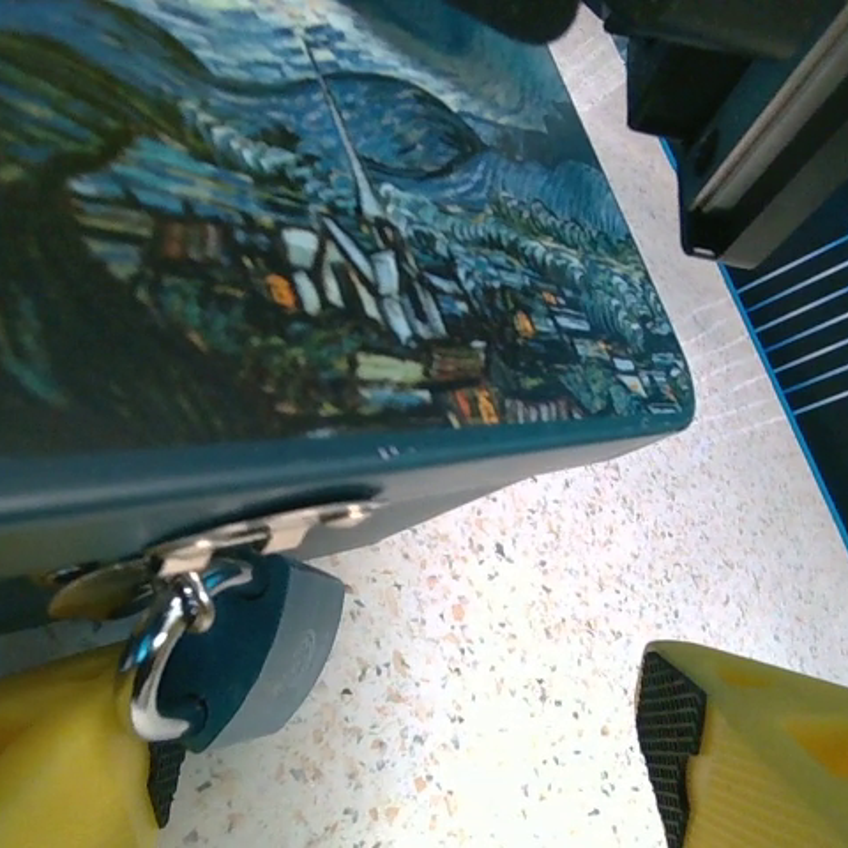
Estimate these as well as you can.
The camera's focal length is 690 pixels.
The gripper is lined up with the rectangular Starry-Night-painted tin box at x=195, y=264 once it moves 0.6 inches left and 2.4 inches up.
